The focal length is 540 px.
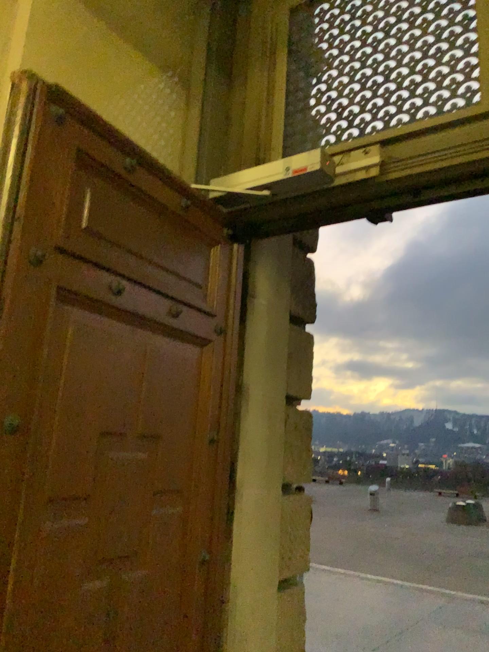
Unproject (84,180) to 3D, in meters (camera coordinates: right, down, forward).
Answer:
(-0.56, -0.49, 1.91)

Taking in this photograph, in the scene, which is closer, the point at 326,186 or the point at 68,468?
the point at 68,468

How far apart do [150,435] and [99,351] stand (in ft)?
1.46

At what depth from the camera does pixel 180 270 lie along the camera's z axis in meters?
2.41

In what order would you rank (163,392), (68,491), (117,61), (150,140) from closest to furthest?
(68,491)
(163,392)
(117,61)
(150,140)

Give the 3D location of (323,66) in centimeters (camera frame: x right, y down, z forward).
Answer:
(44, -138, 295)

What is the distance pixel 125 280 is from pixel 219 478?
109cm

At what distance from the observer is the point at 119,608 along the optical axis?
77.2 inches

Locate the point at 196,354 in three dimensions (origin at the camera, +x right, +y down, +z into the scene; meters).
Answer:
(-0.22, 0.16, 2.49)

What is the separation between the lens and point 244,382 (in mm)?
2818

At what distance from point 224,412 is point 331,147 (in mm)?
1378

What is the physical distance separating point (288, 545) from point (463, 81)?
8.41ft

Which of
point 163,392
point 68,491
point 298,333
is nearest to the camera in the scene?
point 68,491

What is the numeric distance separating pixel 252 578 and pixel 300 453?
2.61 ft

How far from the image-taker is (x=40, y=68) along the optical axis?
2420 mm

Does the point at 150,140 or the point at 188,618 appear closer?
the point at 188,618

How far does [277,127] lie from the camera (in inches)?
118

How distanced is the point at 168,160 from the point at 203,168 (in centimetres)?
23

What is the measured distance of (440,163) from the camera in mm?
2281

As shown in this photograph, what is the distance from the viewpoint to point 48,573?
1.70 metres

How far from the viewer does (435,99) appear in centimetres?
252

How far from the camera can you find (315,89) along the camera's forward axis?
9.67 feet

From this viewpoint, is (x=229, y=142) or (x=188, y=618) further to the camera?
(x=229, y=142)
